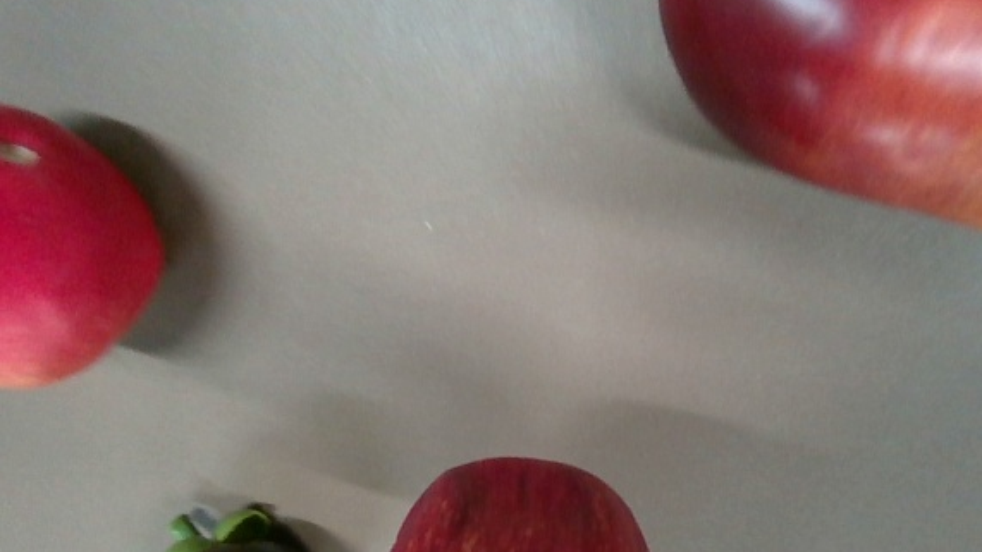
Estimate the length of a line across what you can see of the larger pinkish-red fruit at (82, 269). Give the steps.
Actual span ≈ 6.6 cm
Edge pixels: (82, 140), (82, 368)
Span in the image = 368 − 140 = 228 px
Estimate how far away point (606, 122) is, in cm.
19.3
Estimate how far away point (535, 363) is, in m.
0.226
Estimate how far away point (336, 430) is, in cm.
24.7
